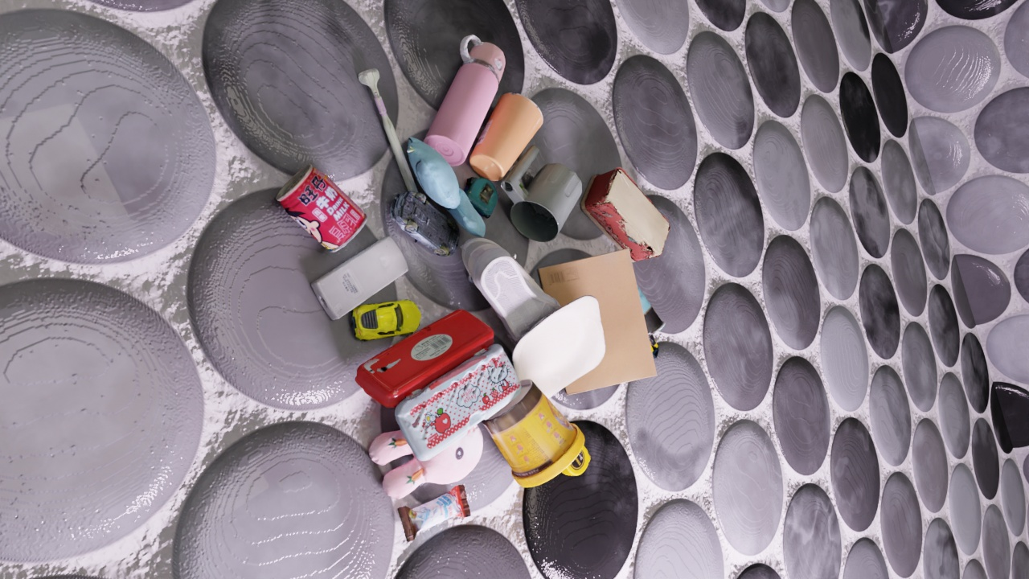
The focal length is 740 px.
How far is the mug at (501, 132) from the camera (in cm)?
112.9
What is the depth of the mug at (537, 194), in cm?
115.8
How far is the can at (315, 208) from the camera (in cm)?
90.6
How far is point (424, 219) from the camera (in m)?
1.01
